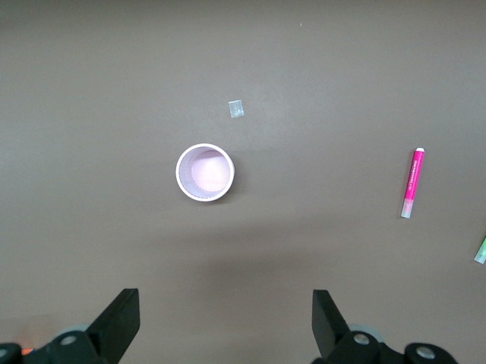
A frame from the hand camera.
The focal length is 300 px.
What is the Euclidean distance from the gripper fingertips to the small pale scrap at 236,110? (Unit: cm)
41.5
